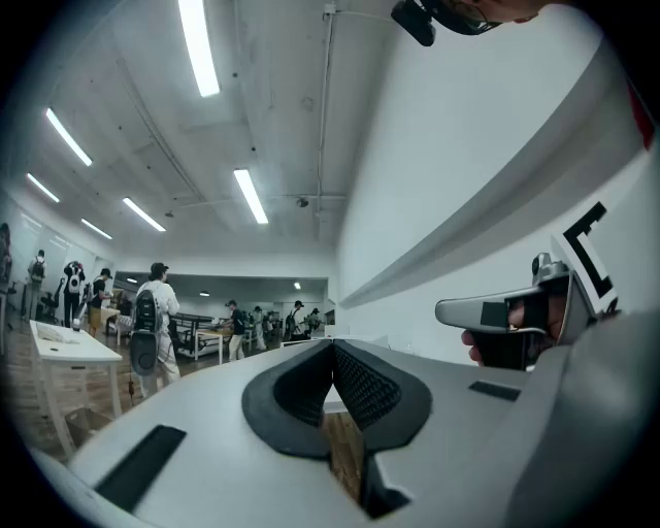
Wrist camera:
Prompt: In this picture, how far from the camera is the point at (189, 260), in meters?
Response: 3.356 meters

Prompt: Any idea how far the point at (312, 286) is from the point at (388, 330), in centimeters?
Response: 465.8 centimeters

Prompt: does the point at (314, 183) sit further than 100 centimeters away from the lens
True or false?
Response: True

